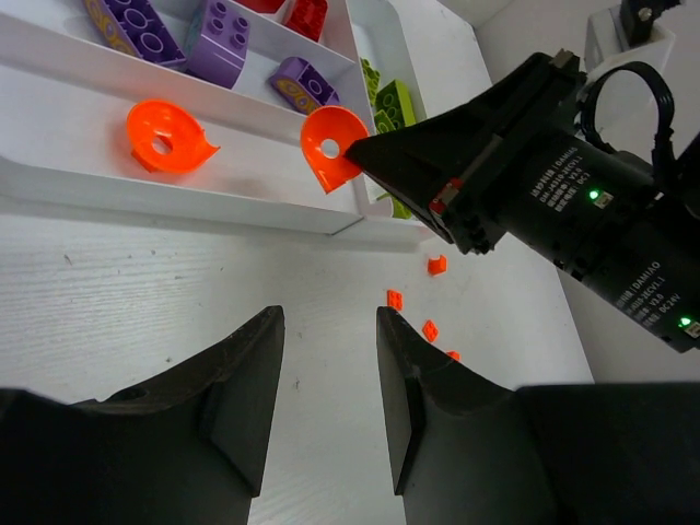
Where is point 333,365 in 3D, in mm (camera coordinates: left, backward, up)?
(14, -313, -71)

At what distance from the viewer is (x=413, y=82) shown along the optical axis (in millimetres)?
450

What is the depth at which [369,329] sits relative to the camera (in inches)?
13.84

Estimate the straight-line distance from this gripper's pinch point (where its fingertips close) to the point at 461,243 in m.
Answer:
0.11

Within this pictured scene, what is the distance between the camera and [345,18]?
15.78 inches

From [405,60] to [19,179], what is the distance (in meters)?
0.38

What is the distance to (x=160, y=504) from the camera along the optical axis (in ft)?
0.20

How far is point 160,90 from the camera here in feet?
0.86

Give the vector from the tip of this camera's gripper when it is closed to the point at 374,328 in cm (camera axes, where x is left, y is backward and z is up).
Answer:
(-2.4, -20.6, -3.4)

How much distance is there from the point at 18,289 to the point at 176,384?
171 millimetres

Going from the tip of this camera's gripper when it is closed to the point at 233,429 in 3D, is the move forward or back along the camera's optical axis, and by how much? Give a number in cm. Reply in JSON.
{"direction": "back", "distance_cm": 6.3}

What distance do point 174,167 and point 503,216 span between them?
0.618 ft

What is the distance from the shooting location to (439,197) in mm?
215

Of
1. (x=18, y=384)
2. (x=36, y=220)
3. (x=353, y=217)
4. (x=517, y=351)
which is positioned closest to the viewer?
(x=18, y=384)

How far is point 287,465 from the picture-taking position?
265 millimetres

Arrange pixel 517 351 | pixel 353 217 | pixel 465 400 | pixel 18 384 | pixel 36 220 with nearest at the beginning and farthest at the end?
pixel 465 400
pixel 18 384
pixel 36 220
pixel 353 217
pixel 517 351

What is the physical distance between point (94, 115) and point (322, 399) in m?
0.23

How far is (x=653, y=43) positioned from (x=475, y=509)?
249 millimetres

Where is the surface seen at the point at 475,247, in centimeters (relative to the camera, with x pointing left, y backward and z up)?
(-7.1, -24.8, 1.2)

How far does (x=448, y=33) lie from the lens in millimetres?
686

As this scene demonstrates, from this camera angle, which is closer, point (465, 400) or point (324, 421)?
point (465, 400)

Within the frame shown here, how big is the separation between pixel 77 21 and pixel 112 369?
20.7 cm

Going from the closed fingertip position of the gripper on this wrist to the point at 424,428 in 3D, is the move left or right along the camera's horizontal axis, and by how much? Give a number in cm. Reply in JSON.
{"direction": "right", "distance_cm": 1.7}

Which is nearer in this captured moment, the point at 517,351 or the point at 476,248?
the point at 476,248

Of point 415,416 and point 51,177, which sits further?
point 51,177

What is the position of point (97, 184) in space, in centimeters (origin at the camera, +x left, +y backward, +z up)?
(12.5, -20.8, 4.1)

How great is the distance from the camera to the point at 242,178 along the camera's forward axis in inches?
11.96
